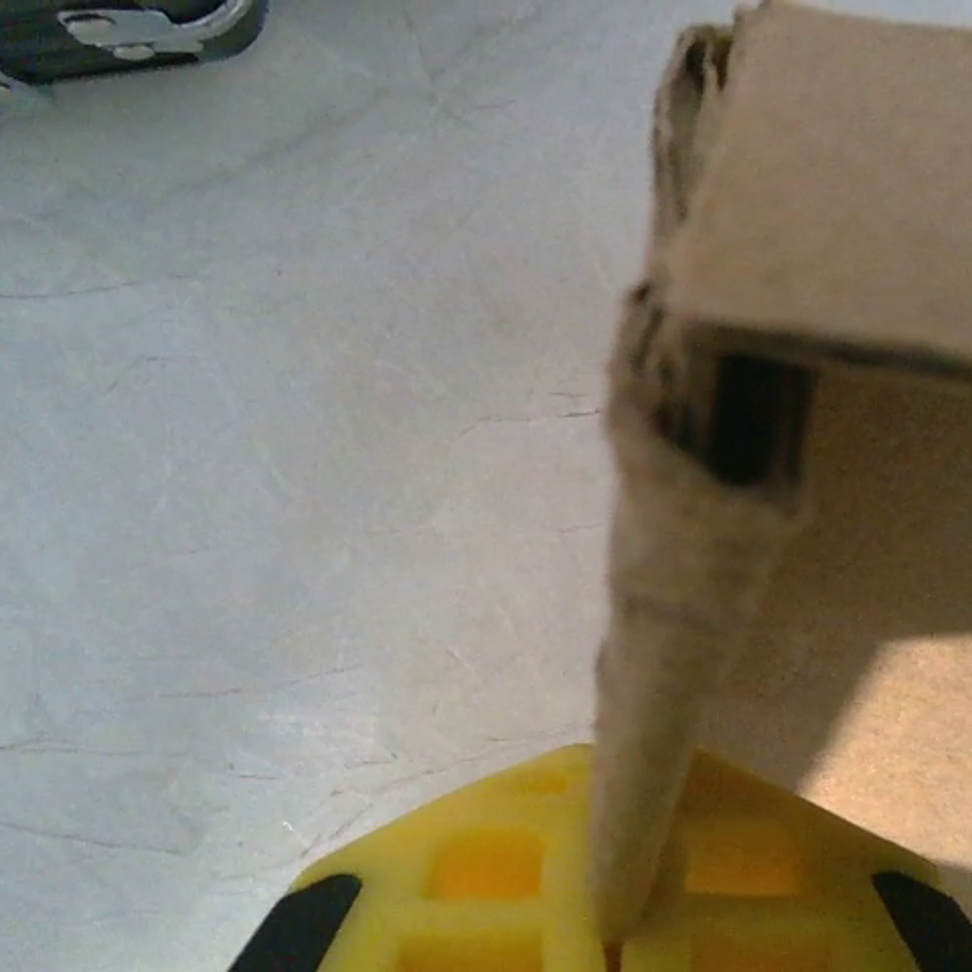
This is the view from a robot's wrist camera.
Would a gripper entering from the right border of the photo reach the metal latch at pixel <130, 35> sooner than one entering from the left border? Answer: no
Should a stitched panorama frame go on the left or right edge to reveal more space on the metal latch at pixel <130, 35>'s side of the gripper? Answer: left
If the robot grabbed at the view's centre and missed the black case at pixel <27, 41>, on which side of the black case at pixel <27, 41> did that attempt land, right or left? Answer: right
